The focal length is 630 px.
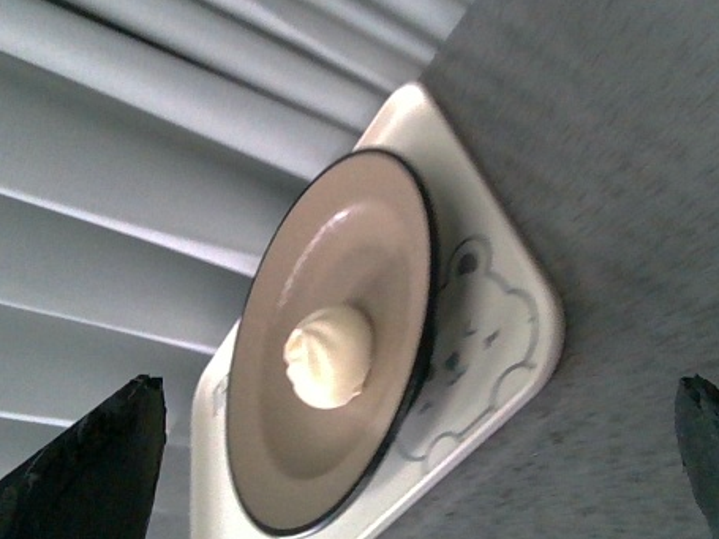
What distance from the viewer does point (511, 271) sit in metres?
0.305

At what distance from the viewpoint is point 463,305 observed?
32.8 centimetres

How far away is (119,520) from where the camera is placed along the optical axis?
3.32 inches

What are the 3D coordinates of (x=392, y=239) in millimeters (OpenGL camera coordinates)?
(19, 17, -355)

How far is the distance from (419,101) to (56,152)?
26.5 cm

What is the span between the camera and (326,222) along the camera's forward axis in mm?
407

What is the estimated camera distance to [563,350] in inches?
10.67

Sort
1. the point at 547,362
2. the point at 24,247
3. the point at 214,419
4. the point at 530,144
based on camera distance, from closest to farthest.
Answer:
1. the point at 547,362
2. the point at 530,144
3. the point at 24,247
4. the point at 214,419

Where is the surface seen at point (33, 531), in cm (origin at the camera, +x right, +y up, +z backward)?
(-3.4, -2.8, -6.6)

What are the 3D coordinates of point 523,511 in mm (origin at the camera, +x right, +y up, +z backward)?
(68, -101, -264)

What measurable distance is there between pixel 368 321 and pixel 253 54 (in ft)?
0.674

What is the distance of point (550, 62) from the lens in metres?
0.337

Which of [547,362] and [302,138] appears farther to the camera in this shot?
[302,138]

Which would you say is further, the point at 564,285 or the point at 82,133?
the point at 82,133

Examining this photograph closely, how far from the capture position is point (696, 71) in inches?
10.08

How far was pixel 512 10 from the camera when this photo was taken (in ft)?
1.246

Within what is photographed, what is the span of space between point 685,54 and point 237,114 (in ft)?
0.970

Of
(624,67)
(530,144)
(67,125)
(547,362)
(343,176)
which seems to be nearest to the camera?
(547,362)

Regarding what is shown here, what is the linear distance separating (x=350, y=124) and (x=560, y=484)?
0.315 m

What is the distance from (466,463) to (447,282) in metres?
0.097

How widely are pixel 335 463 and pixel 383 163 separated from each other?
0.162 metres

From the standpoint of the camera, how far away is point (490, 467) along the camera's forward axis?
0.287m
